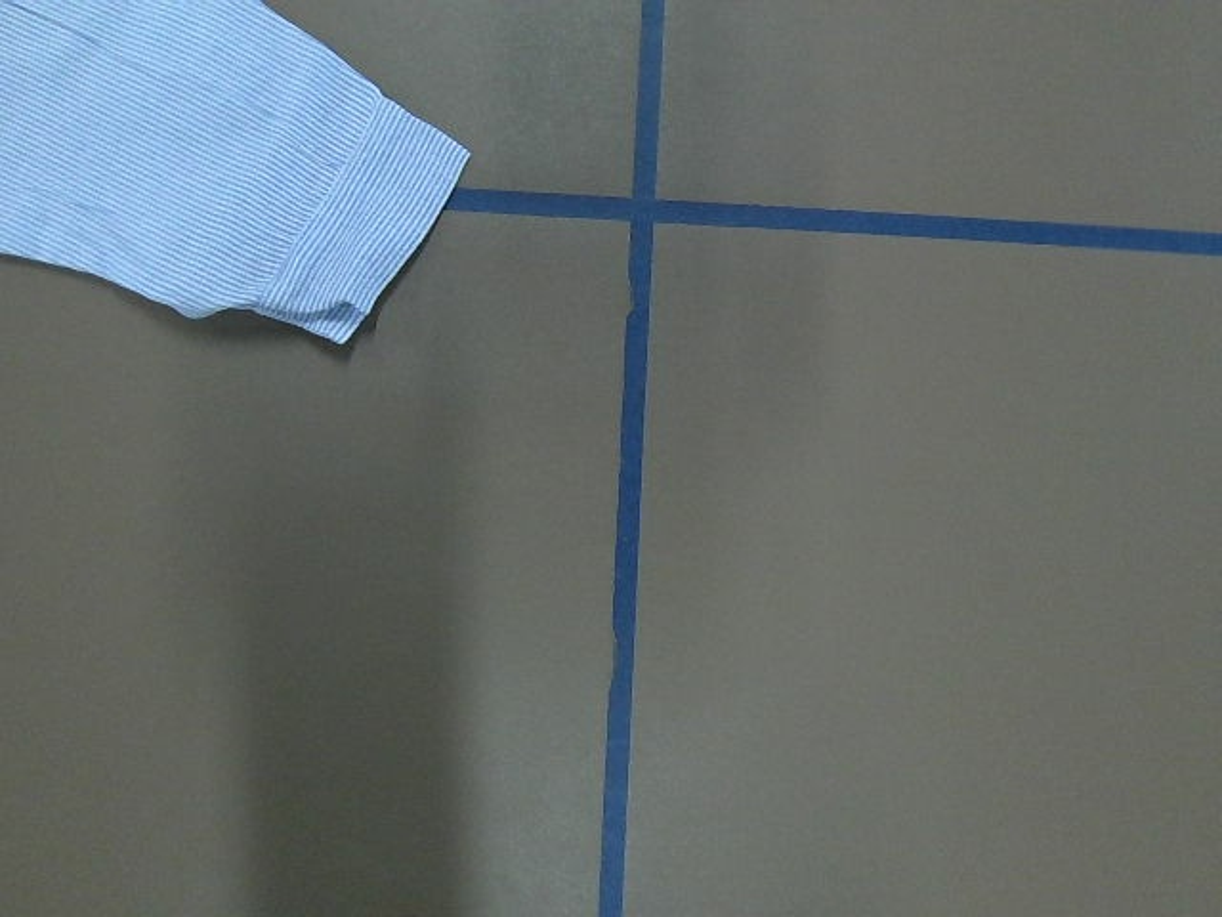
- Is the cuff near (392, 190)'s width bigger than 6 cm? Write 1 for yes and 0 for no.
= 0
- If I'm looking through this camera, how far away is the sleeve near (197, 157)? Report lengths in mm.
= 375
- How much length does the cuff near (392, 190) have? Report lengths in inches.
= 4.0
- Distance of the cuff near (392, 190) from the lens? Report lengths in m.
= 0.375
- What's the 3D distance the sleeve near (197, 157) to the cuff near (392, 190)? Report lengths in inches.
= 3.3
